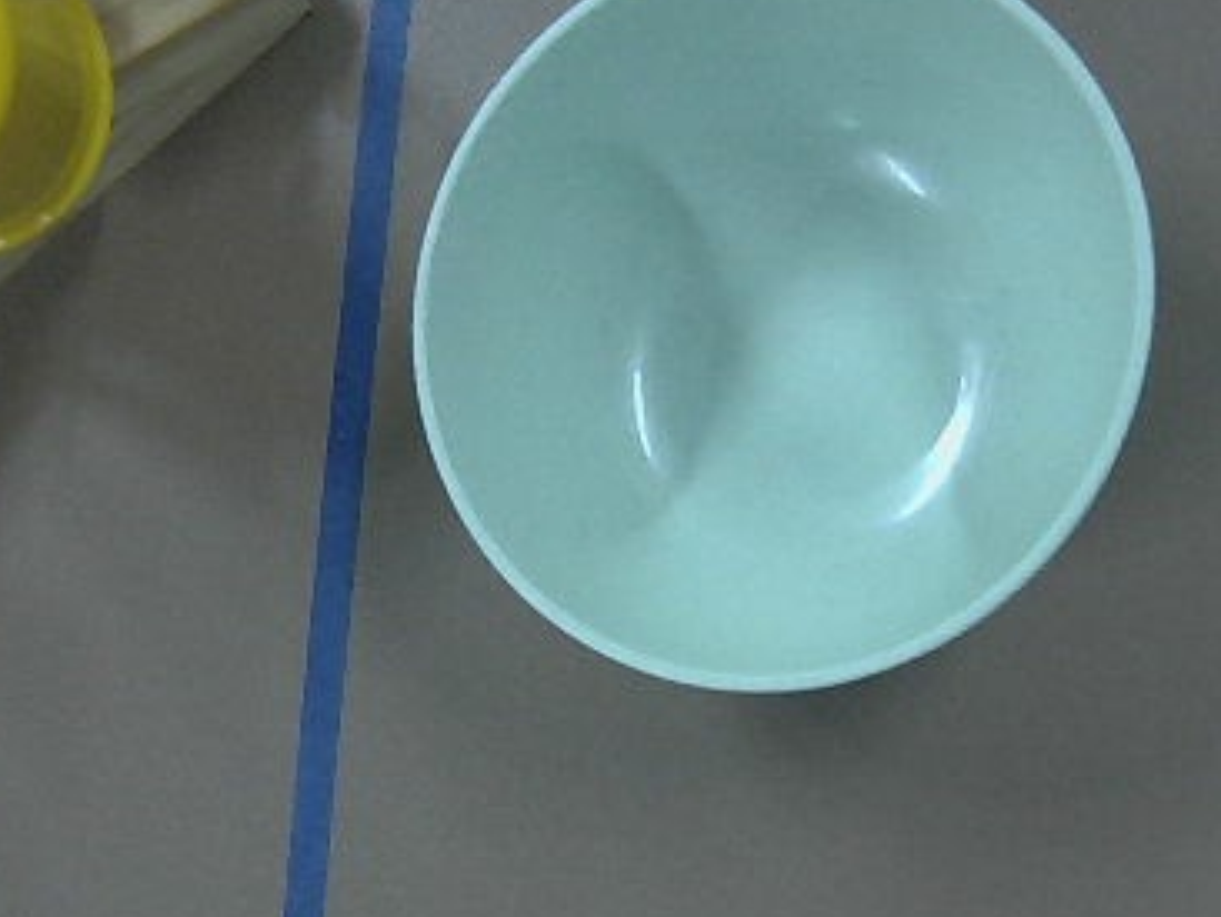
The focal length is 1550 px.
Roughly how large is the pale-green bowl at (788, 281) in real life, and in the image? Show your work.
True span ~ 13.4 cm
Edges: (510, 580), (1055, 35)
Span in the image = sqrt((1055 - 510)**2 + (580 - 35)**2) = 771 px
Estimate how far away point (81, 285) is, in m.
0.376
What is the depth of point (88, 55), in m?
0.329
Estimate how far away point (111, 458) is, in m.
0.371
